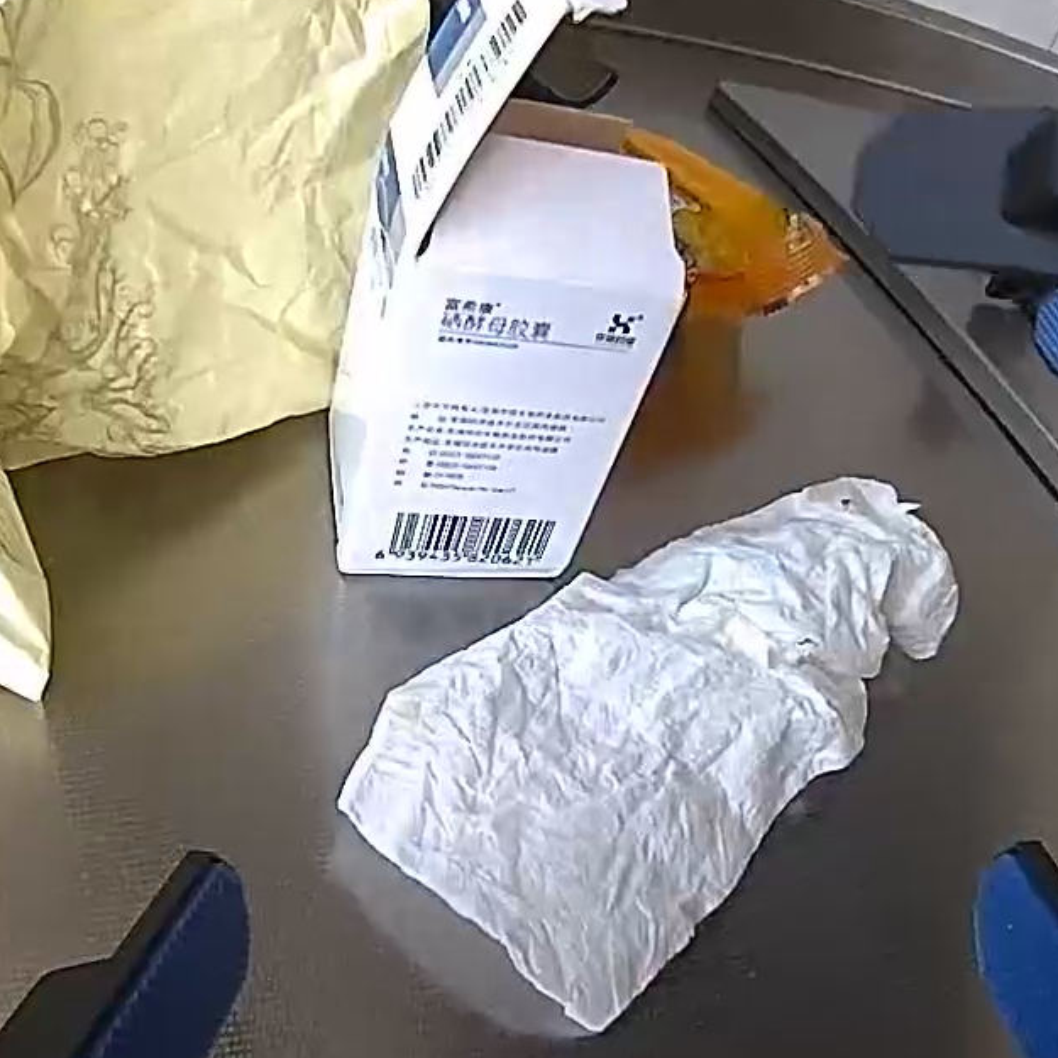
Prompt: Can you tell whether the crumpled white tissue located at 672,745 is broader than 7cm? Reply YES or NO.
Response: NO

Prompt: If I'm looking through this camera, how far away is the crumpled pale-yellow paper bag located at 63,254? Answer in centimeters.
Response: 15.8cm

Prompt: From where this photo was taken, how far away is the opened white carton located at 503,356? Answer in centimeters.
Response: 16.0cm

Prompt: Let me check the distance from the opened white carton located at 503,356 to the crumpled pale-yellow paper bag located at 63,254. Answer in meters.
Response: 0.082m

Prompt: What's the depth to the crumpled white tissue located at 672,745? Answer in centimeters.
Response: 17.2cm

